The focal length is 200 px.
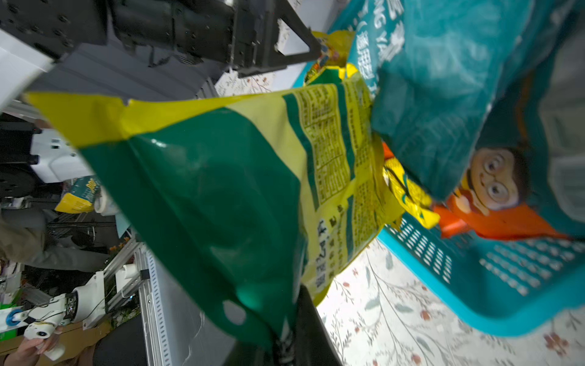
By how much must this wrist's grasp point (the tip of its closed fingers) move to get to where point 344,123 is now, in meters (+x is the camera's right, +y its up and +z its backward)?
(0.032, 0.080, -0.018)

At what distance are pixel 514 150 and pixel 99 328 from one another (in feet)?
4.146

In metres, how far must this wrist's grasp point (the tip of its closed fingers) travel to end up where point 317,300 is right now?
0.024

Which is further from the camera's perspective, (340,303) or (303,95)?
(340,303)

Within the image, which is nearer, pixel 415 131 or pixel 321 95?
pixel 321 95

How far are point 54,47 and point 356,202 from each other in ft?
0.926

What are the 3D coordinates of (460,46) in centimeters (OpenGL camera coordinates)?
(9.7, 6.8, -11.2)

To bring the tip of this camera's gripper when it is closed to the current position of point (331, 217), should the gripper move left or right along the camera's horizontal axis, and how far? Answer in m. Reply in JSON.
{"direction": "right", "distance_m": 0.024}

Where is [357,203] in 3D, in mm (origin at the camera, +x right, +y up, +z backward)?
(45, -14, -127)

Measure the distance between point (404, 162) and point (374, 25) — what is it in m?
0.108

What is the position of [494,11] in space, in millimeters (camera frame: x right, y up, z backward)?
(105, 79, -102)

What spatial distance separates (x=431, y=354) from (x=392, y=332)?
4.8 centimetres

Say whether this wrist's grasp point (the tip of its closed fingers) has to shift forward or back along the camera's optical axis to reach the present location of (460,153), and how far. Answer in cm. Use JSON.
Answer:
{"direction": "forward", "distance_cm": 2.8}

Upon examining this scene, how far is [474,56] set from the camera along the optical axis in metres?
0.109

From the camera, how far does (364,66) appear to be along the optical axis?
0.180 meters

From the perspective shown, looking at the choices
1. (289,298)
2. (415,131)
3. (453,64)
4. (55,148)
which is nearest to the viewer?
(289,298)

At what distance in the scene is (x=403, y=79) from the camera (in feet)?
0.451

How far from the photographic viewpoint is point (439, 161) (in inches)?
5.16

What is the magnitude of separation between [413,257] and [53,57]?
1.281 feet

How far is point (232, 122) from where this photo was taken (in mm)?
63

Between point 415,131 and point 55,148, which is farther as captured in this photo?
point 55,148

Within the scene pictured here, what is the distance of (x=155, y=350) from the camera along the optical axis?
2.035 ft

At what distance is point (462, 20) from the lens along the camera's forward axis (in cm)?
11.1

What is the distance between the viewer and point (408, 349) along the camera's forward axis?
0.947 ft

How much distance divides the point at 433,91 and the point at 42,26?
299mm

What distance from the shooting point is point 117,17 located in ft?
0.605

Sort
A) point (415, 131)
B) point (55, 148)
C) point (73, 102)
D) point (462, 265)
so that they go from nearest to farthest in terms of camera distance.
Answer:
point (73, 102)
point (415, 131)
point (462, 265)
point (55, 148)
